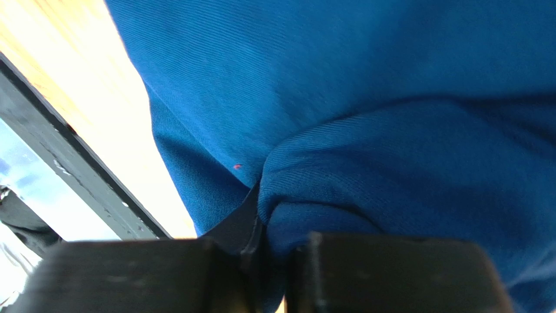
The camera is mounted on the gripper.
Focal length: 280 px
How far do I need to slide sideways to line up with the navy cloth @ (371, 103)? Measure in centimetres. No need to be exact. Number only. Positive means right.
4
